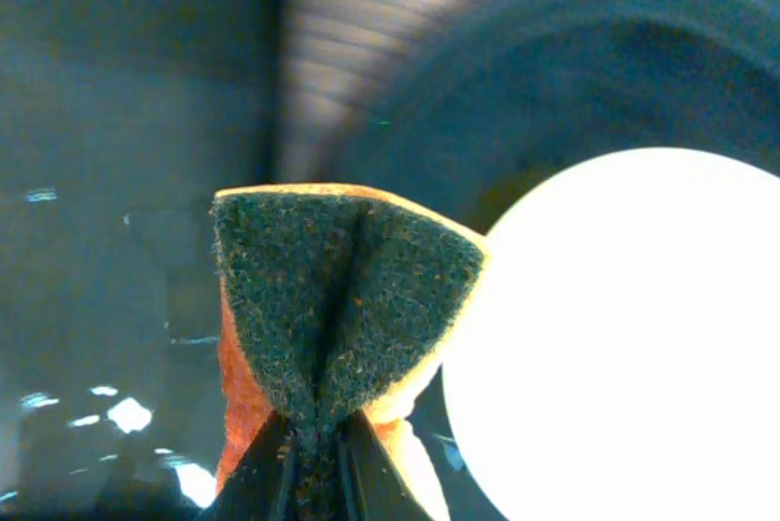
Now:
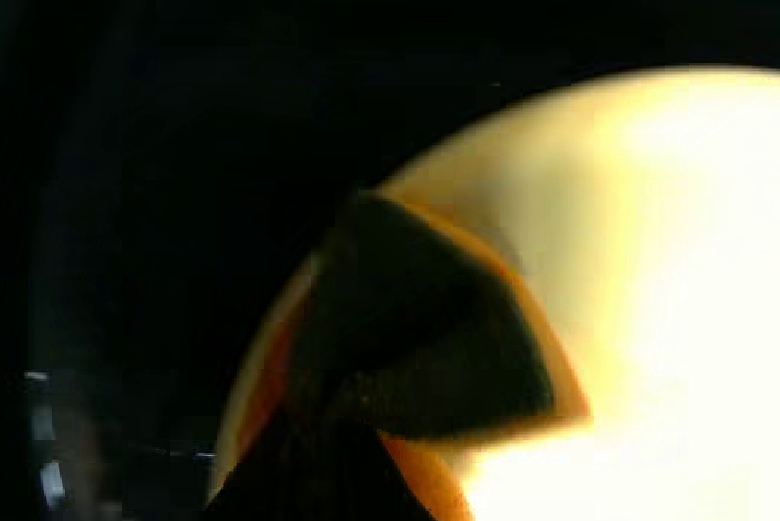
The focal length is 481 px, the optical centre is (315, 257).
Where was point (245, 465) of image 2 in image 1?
on the gripper
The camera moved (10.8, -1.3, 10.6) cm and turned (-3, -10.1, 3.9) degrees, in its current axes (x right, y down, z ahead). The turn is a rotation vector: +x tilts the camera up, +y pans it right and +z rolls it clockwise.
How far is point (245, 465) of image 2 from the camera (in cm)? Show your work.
In image 1: it moves with the camera, so can't triangulate
Estimated depth ≈ 6.7 cm
